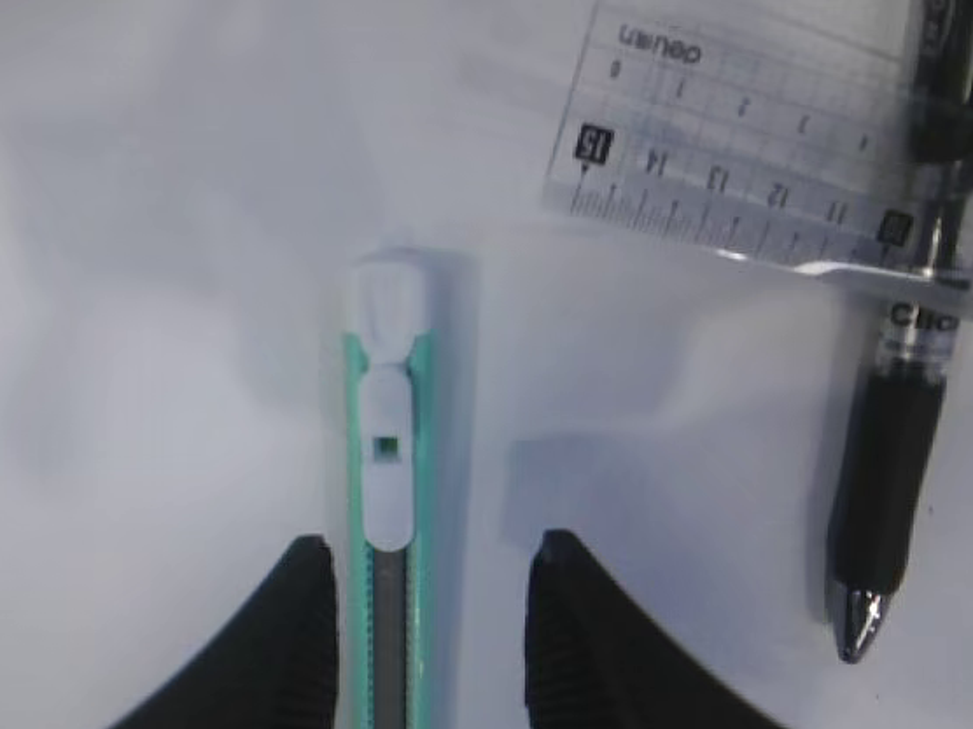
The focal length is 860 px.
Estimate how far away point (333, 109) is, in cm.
14.4
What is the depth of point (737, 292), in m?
0.149
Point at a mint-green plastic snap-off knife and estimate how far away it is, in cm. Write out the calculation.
Position in the image: (389, 350)
Opposite edges: (350, 543), (429, 543)
Size in the image = 429 − 350 = 79 px
Real size ≈ 1.4 cm
Depth = focal length × real size / size in the image = 860 × 1.4 / 79 = 15.2 cm
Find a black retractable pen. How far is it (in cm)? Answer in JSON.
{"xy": [891, 434], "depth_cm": 14.5}
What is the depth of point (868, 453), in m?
0.148
